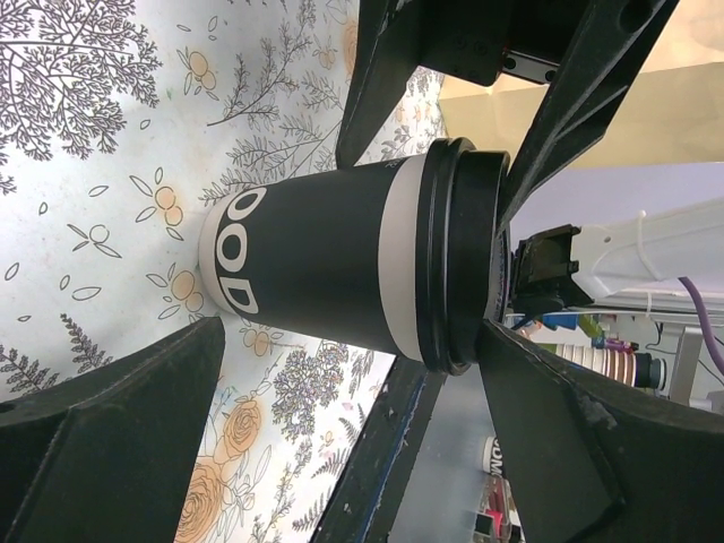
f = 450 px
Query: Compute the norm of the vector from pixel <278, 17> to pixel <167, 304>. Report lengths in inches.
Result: 6.4 inches
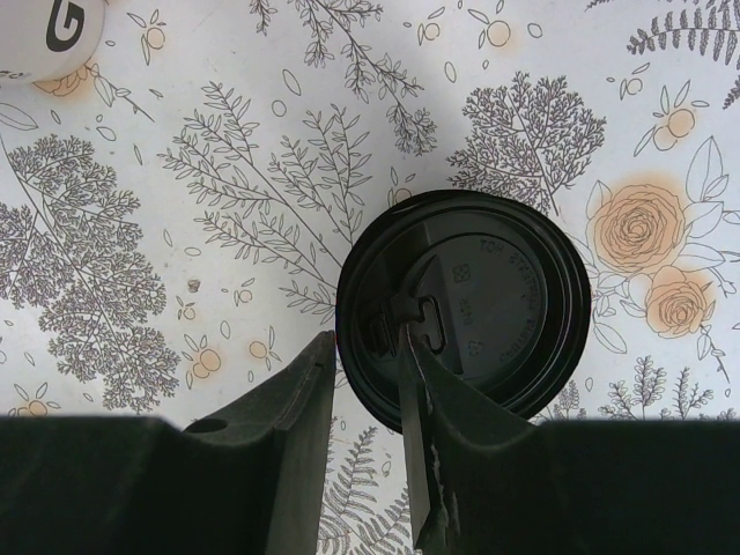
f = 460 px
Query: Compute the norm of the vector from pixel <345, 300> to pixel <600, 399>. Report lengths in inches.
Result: 5.2 inches
